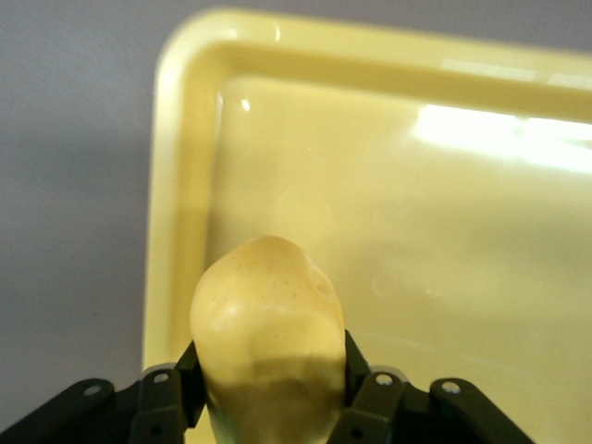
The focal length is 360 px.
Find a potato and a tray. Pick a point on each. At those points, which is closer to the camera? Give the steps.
Potato: at (268, 330), depth: about 11.7 cm
Tray: at (422, 161), depth: about 21.1 cm
Depths: 11.7 < 21.1
Closer to the camera: potato
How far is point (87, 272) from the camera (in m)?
0.247
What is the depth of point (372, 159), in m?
0.214
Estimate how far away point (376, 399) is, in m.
0.104
